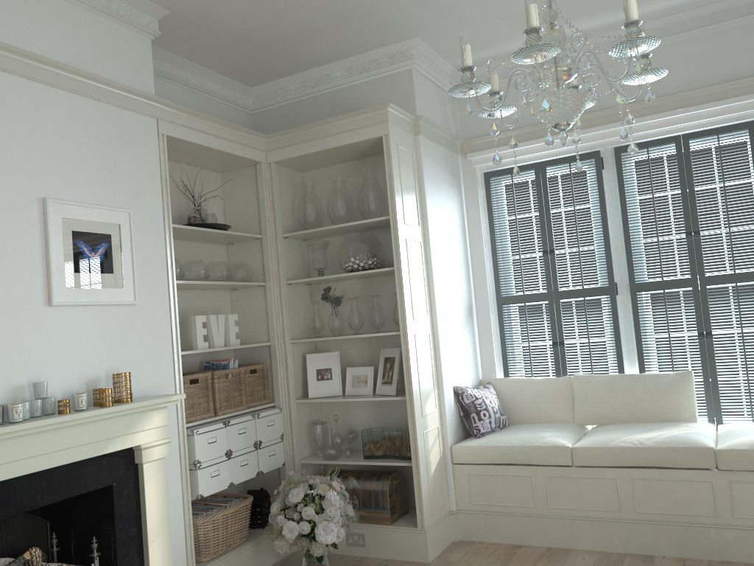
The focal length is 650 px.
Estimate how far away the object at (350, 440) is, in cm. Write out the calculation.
Opposite edges: (352, 428), (350, 453)
True span ≈ 17.4 cm
Apparent span = √((352 − 350)² + (453 − 428)²) = 25 px
Depth = focal length × true span ÷ apparent span = 650 × 17.4 ÷ 25 = 452.4 cm
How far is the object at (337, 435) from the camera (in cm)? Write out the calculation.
Opposite edges: (337, 415), (337, 446)
True span ≈ 22.0 cm
Apparent span = 446 − 415 = 31 px
Depth = focal length × true span ÷ apparent span = 650 × 22.0 ÷ 31 = 461.3 cm
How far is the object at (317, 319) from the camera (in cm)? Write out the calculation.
Opposite edges: (314, 302), (318, 335)
True span ≈ 24.0 cm
Apparent span = √((318 − 314)² + (335 − 302)²) = 33 px
Depth = focal length × true span ÷ apparent span = 650 × 24.0 ÷ 33 = 472.7 cm
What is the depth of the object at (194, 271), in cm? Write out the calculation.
Opposite edges: (183, 269), (208, 269)
True span ≈ 15.8 cm
Apparent span = 208 − 183 = 25 px
Depth = focal length × true span ÷ apparent span = 650 × 15.8 ÷ 25 = 410.8 cm
